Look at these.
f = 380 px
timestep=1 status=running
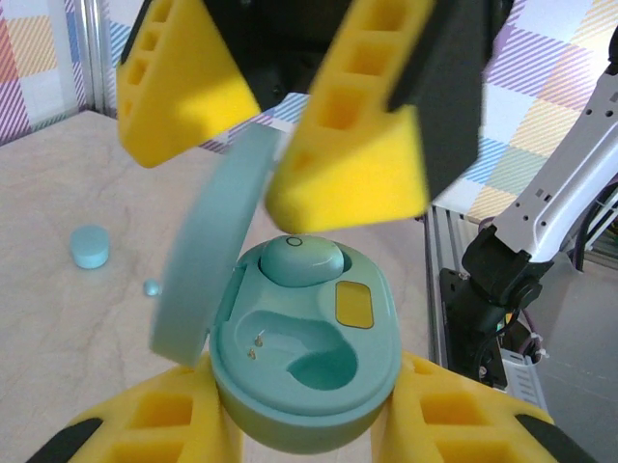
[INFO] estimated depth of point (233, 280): 8.8 centimeters.
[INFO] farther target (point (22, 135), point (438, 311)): Point (22, 135).
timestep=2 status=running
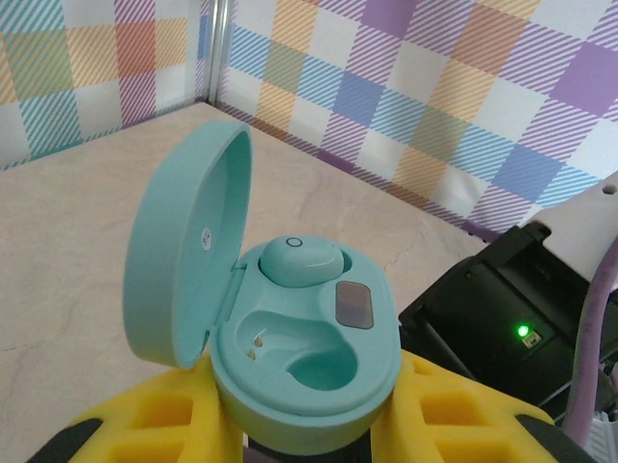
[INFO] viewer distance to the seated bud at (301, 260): 9.0 centimeters.
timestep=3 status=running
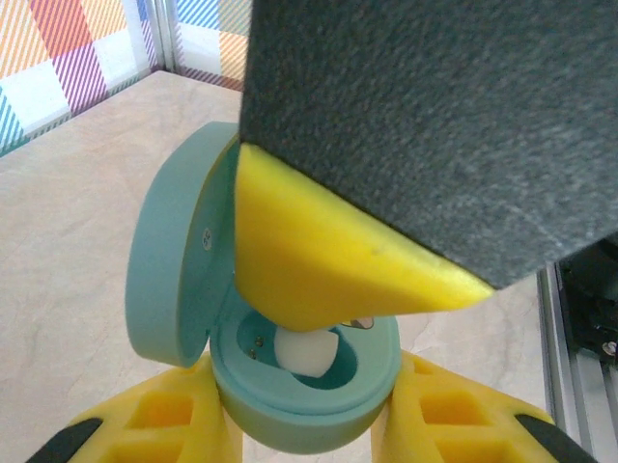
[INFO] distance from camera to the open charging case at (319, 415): 6.3 centimeters.
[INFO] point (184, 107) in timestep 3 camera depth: 65.6 centimeters.
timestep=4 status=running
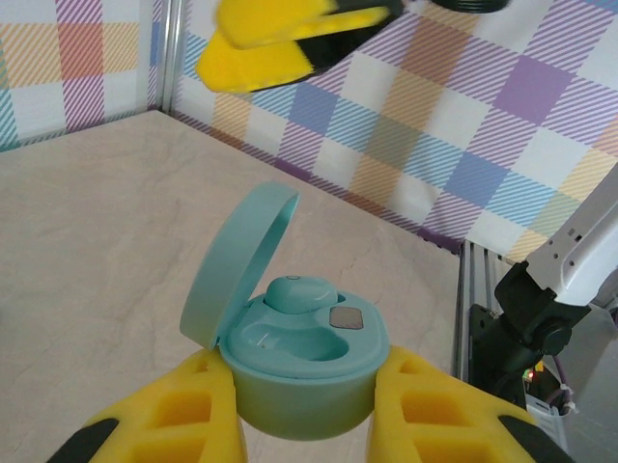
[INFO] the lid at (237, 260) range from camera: 7.9 centimeters.
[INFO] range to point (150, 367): 36.7 centimeters.
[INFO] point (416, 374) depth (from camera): 7.7 centimeters.
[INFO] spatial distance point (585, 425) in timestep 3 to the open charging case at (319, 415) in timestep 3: 38.1 centimeters.
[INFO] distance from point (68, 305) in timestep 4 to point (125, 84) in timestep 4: 53.8 centimeters.
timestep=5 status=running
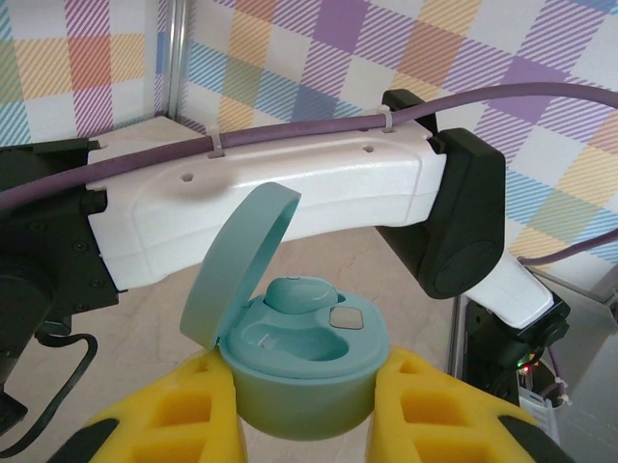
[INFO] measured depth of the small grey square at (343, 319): 9.4 centimeters.
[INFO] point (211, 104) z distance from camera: 88.4 centimeters.
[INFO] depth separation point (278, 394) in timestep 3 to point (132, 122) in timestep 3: 54.6 centimeters.
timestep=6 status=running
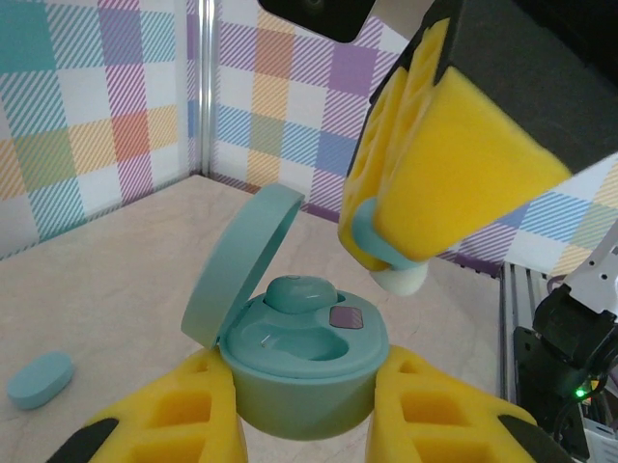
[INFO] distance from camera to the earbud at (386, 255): 9.2 centimeters.
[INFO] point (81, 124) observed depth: 64.4 centimeters.
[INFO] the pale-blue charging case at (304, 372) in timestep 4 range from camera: 7.2 centimeters.
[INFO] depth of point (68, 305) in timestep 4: 39.3 centimeters.
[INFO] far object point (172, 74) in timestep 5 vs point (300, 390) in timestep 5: Point (172, 74) in timestep 5.
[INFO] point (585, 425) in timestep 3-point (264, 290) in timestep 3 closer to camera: Point (264, 290) in timestep 3.
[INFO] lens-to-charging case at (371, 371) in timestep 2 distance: 6.9 centimeters.
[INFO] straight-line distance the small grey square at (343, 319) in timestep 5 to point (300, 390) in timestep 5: 2.6 centimeters.
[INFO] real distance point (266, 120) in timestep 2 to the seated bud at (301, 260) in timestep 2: 85.3 centimeters.
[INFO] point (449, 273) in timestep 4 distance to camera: 66.7 centimeters.
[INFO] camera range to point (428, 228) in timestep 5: 23.2 centimeters.
